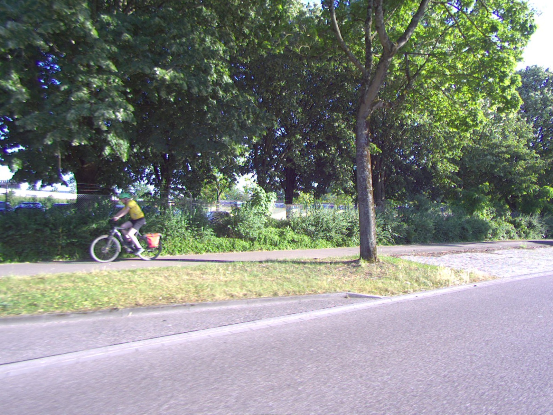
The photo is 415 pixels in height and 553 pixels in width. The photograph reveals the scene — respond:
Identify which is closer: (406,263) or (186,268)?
(186,268)

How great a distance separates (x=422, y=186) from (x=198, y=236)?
73.5 ft

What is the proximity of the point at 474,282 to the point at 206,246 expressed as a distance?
8.34m

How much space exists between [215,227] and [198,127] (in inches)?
199

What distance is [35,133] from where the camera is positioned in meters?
8.32

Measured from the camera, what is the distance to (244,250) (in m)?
12.4

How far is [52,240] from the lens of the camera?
32.0 ft

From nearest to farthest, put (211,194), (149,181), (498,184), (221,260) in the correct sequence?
(221,260)
(149,181)
(498,184)
(211,194)

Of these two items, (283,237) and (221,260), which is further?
(283,237)

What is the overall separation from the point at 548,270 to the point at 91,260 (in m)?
13.1

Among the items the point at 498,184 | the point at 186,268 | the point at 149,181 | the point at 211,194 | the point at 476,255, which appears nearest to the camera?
the point at 186,268

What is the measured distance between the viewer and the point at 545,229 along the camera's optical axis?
88.3 feet

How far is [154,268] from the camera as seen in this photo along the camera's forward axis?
27.0 ft

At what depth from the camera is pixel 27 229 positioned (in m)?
9.21

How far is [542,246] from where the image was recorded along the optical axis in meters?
18.3

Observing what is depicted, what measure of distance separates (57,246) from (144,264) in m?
3.15

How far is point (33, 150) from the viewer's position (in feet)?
31.9

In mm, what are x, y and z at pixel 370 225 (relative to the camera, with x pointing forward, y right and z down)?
(10250, 2806, 512)

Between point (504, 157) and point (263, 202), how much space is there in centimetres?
2332

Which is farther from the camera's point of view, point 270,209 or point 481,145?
point 481,145

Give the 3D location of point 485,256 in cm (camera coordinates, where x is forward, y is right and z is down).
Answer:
(1331, 810, 181)

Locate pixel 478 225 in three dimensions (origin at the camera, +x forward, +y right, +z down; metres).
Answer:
(22.09, 12.97, 1.10)

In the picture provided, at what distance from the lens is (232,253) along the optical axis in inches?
437
